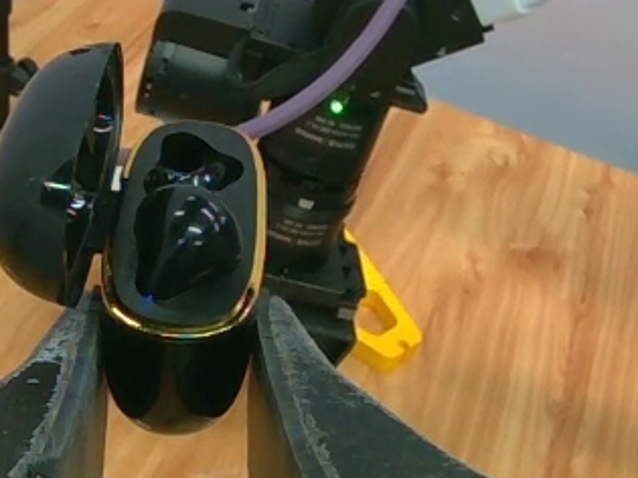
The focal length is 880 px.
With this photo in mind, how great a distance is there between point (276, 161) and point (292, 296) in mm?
75

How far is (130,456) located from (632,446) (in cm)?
31.4

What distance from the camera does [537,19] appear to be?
0.81m

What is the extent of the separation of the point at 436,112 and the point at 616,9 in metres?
0.17

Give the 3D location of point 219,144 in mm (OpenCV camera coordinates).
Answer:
(-16, -15, 138)

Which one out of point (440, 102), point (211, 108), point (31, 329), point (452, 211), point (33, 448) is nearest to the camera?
point (33, 448)

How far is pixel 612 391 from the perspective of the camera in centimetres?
61.3

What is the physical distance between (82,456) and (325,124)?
1.079ft

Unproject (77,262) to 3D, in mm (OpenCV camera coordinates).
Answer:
(-32, 3, 114)

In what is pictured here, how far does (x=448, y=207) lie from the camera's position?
71.8 cm

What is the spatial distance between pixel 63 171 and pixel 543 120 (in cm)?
79.9

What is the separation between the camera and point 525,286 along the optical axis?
0.67 m

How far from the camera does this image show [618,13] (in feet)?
2.57

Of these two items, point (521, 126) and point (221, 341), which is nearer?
point (221, 341)

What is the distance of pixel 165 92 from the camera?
410 millimetres

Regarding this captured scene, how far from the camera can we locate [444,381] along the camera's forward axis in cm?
58.8

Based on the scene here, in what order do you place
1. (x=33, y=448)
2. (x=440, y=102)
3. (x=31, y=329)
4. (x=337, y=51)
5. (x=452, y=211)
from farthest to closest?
(x=440, y=102), (x=452, y=211), (x=31, y=329), (x=337, y=51), (x=33, y=448)

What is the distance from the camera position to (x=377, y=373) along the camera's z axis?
0.58 metres

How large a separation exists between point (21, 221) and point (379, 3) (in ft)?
0.90

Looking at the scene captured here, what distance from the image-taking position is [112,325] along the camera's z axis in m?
0.12

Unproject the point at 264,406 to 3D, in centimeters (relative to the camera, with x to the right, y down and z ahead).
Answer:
(-0.7, 2.1, 10.9)

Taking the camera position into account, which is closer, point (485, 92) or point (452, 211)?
point (452, 211)

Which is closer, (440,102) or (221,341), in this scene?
(221,341)
